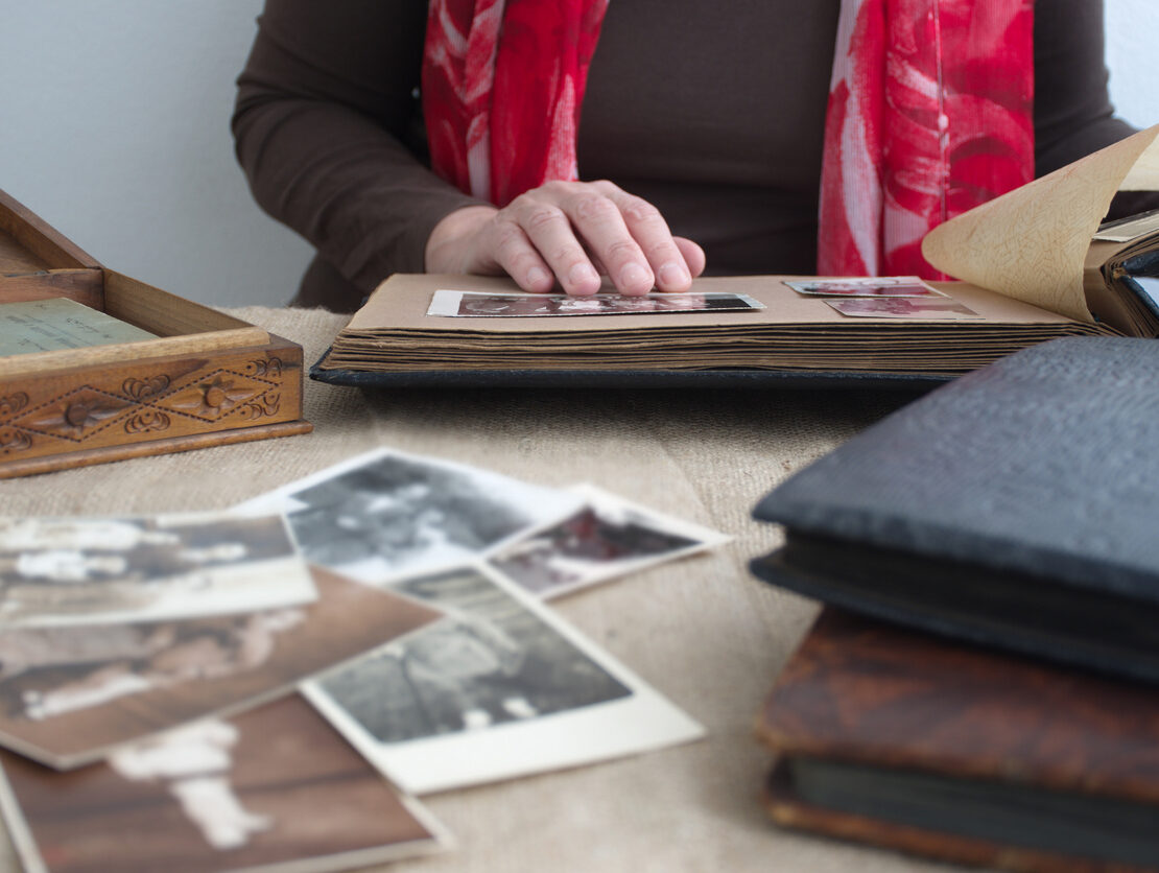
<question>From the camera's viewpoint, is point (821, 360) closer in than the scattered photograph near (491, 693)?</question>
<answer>no</answer>
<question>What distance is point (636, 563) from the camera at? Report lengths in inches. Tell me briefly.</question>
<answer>Point (636, 563) has a depth from the camera of 19.3 inches.</answer>
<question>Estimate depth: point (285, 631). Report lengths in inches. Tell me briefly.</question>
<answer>The estimated depth of point (285, 631) from the camera is 17.5 inches.</answer>
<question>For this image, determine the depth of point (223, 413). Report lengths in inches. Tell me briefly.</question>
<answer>The depth of point (223, 413) is 23.0 inches.</answer>
